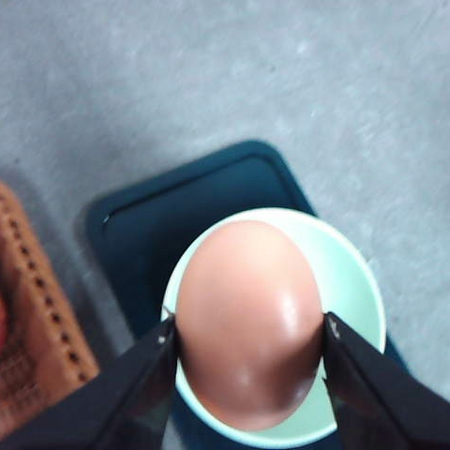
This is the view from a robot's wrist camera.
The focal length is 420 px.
Which one is deeper in the image, the egg at pixel x=249, y=316 or the basket?
Looks like the basket.
I'm curious how wide the egg at pixel x=249, y=316 is. I need it in centimetres.
3.9 centimetres, roughly.
What would the egg at pixel x=249, y=316 measure tip to tip in centimetres?
Around 5.6 centimetres long.
